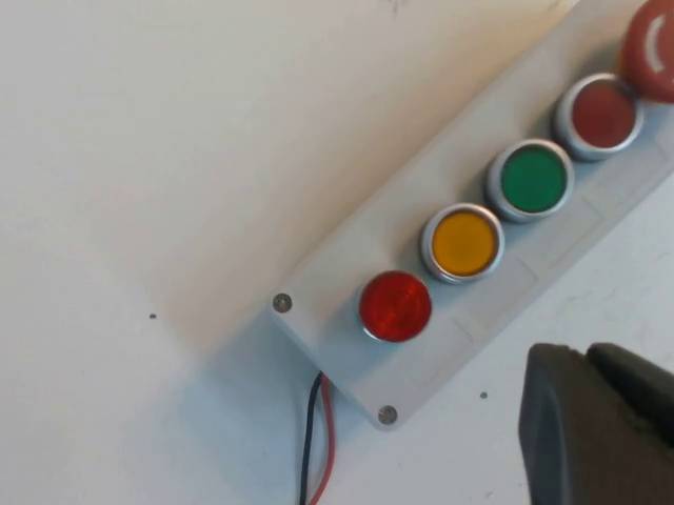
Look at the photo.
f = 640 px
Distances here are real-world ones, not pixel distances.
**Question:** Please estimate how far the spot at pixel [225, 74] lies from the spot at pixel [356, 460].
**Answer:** The distance from the spot at pixel [225, 74] to the spot at pixel [356, 460] is 7.8 in.

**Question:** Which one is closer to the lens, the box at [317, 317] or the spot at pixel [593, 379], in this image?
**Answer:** The box at [317, 317] and the spot at pixel [593, 379] differ in depth, and the closer of them is the spot at pixel [593, 379].

